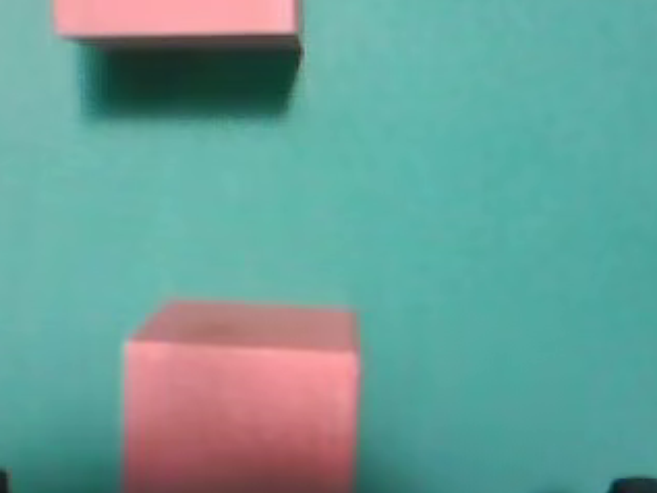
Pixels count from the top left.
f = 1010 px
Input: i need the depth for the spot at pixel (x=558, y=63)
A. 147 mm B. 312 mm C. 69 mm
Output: A
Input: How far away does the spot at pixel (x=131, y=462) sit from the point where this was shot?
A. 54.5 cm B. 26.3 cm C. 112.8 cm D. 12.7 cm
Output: D
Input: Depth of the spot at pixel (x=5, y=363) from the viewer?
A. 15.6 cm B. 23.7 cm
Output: A
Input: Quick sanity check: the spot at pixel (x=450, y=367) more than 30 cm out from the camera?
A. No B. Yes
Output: A
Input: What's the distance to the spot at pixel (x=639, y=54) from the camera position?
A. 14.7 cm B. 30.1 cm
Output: A
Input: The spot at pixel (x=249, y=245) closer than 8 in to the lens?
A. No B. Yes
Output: B
